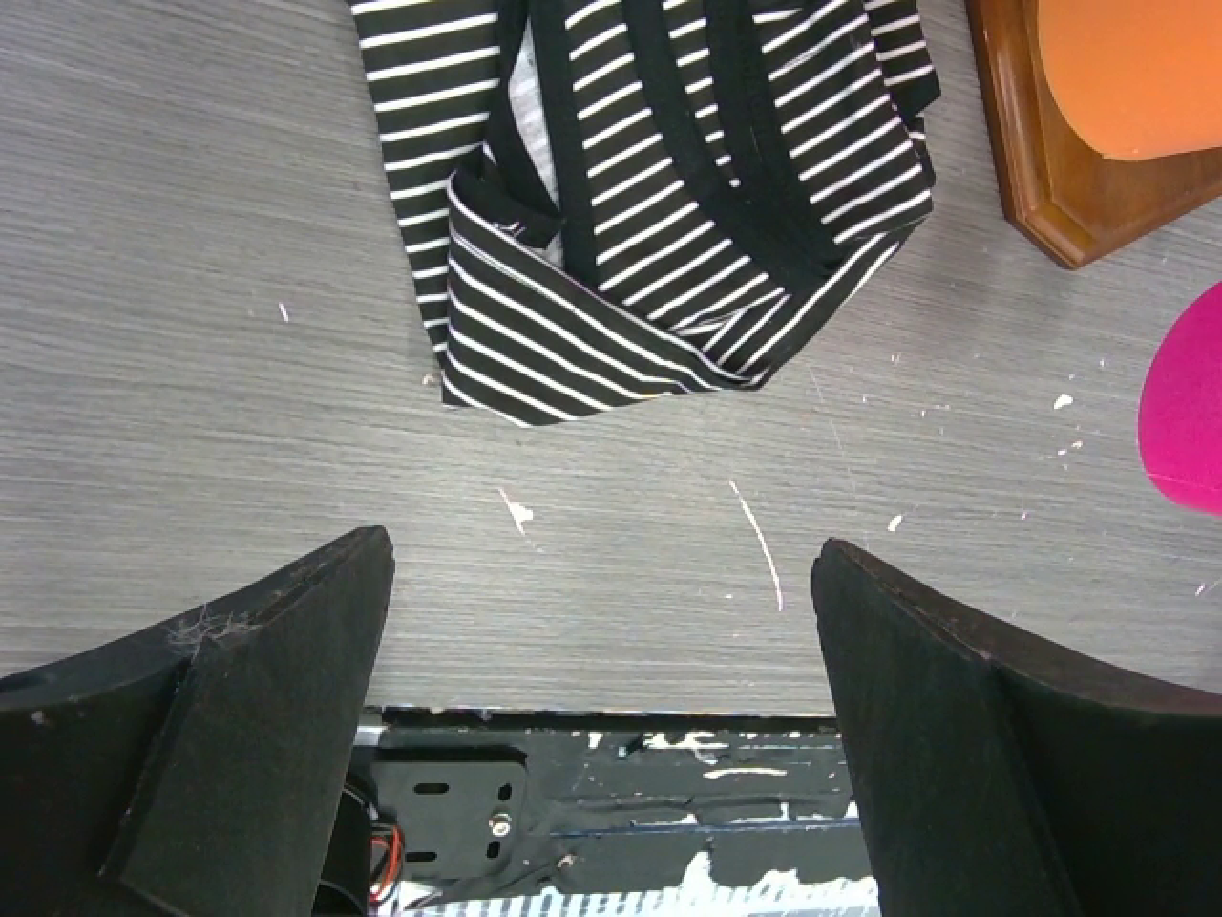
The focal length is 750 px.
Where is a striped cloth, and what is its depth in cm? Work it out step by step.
Position in the image: (646, 190)
Edge pixels: (396, 213), (927, 213)
Apparent span = 927 − 396 = 531 px
True span ≈ 19.9 cm
Distance = focal length × true span / apparent span = 750 × 19.9 / 531 = 28.1 cm
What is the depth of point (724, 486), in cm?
34.3
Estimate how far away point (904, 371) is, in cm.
34.7
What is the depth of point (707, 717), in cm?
38.6
